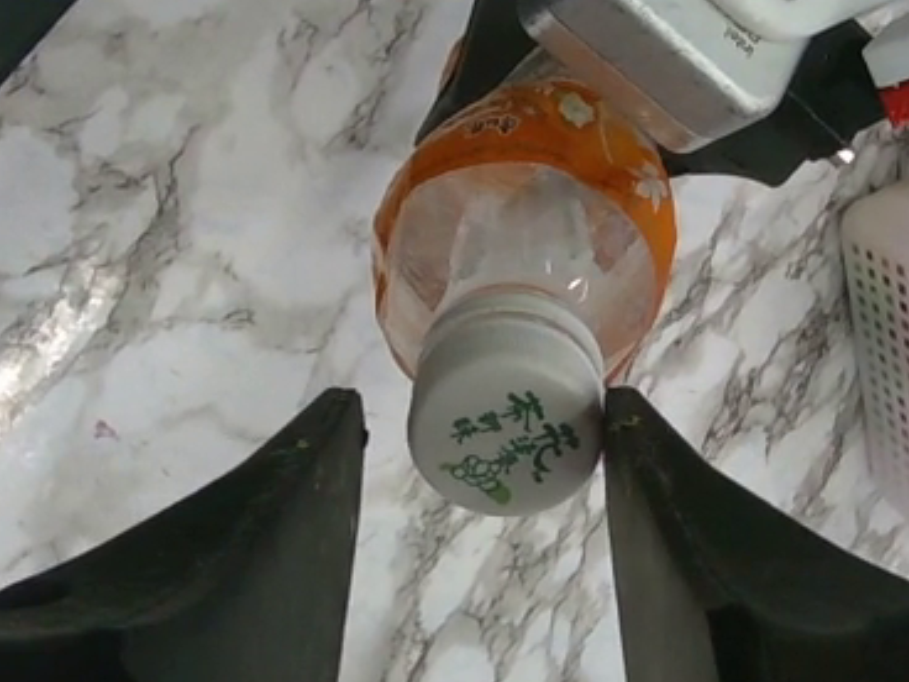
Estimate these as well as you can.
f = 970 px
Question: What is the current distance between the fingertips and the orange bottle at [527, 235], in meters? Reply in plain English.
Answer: Something like 0.037 meters.

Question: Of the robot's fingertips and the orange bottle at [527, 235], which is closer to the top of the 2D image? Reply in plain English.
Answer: The orange bottle at [527, 235] is closer to the top edge than the robot's fingertips.

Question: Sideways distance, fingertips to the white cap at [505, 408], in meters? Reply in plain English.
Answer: Roughly 0.004 meters to the right for the white cap at [505, 408].

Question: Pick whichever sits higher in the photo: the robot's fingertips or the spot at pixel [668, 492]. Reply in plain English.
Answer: The robot's fingertips are higher in the photo.

